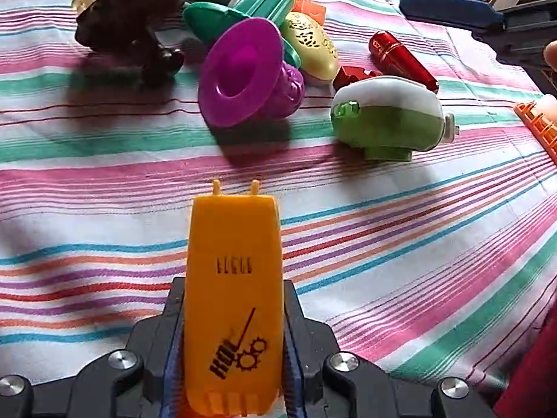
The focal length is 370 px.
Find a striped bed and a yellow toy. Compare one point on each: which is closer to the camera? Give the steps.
Striped bed: pixel (22, 194), depth ≈ 12.7 cm
Yellow toy: pixel (235, 302), depth ≈ 9.1 cm
Compare the depths: 9.1 < 12.7
Closer to the camera: yellow toy
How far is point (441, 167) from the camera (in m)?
0.219
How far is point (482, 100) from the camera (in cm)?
32.0
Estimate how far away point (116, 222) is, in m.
0.133
